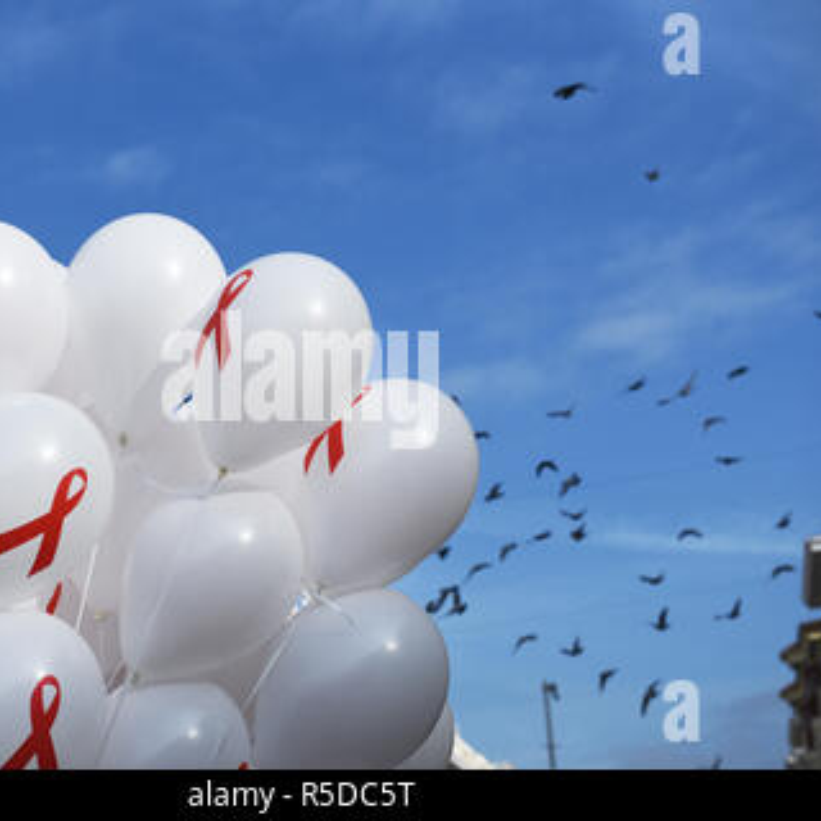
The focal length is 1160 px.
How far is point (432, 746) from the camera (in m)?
4.270
